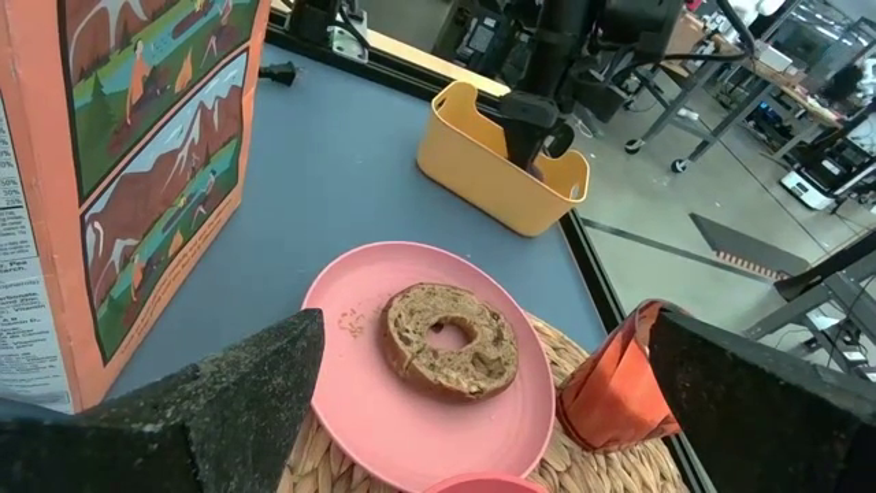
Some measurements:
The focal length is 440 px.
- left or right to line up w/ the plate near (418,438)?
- Left.
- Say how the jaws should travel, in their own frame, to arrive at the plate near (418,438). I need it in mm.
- Left 24 mm, down 157 mm, forward 125 mm.
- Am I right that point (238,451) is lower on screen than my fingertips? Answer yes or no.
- Yes.
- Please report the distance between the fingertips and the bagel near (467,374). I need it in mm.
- Around 210 mm.
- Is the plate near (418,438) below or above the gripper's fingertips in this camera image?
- Below.
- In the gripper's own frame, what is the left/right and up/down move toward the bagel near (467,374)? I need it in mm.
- Right 9 mm, down 134 mm.
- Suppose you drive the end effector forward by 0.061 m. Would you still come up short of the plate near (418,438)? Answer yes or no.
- Yes.
